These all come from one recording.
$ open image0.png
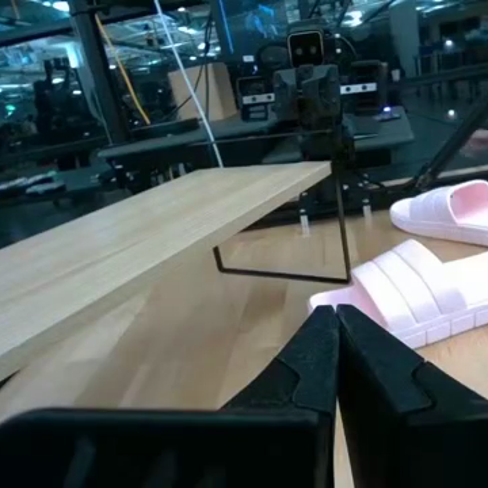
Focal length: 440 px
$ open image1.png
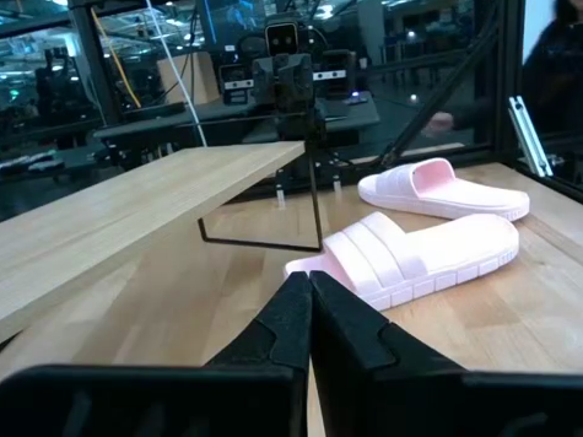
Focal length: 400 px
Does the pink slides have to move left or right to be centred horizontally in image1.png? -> Left
